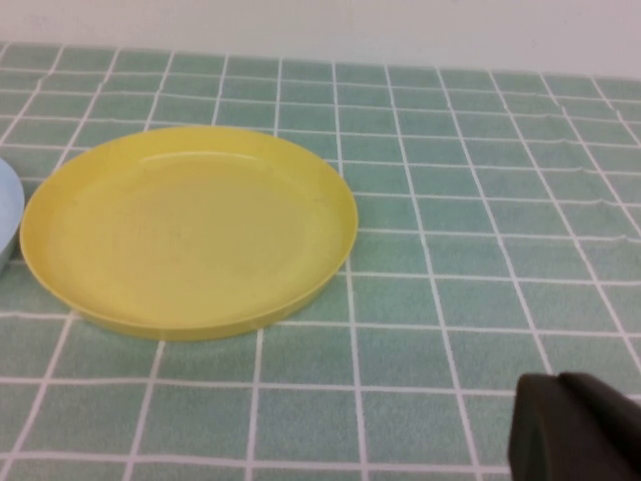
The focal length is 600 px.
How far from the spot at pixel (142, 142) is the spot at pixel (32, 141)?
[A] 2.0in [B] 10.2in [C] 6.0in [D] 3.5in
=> D
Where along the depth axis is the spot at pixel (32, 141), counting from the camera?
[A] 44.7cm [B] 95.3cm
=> A
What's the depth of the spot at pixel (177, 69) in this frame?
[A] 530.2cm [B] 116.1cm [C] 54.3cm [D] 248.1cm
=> C
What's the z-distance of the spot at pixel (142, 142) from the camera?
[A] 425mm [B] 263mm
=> A
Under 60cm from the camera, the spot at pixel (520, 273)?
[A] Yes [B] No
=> A
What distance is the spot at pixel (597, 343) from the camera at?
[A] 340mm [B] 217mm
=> A
